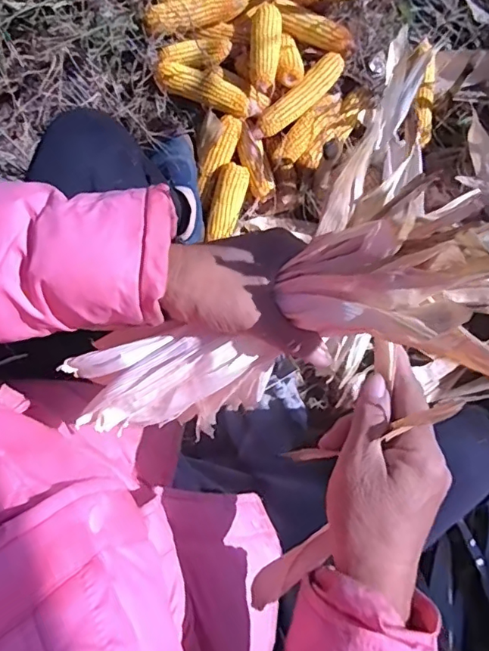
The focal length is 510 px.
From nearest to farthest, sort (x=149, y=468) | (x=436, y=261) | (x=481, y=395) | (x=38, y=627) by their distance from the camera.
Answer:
(x=38, y=627)
(x=436, y=261)
(x=149, y=468)
(x=481, y=395)

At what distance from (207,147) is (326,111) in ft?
0.744

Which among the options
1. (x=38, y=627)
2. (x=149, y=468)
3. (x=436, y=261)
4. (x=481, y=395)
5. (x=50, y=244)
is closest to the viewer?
(x=38, y=627)

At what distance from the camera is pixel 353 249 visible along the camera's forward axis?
0.832ft

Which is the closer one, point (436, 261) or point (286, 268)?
point (436, 261)

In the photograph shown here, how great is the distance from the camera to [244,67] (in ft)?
3.052

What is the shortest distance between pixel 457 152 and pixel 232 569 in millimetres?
800

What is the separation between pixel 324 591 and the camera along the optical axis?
11.25 inches

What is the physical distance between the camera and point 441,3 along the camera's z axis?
3.305 ft

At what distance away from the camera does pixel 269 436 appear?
0.799 m

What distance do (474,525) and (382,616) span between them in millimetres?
740

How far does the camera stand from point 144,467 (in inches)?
16.08

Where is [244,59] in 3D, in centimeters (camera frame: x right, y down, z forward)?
(-0.1, -50.2, 91.8)

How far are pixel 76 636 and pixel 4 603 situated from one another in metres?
0.029

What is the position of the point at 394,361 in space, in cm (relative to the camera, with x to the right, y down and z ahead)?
(9.1, 2.0, 32.3)

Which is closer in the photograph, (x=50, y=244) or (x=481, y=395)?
(x=50, y=244)

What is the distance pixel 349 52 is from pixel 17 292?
0.865 metres

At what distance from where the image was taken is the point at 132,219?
274 millimetres

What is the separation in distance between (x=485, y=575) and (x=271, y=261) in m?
0.805

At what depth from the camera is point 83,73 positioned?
2.686 feet

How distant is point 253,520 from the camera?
17.61 inches

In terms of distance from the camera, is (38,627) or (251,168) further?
(251,168)

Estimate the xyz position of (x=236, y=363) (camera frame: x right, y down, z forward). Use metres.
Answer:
(-0.005, 0.021, 0.308)
